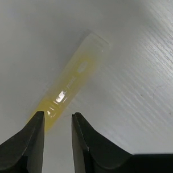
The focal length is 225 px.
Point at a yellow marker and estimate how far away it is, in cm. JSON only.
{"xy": [74, 77], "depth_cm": 20.2}
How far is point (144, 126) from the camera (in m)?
0.212
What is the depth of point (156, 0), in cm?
17.5
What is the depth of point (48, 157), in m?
0.252
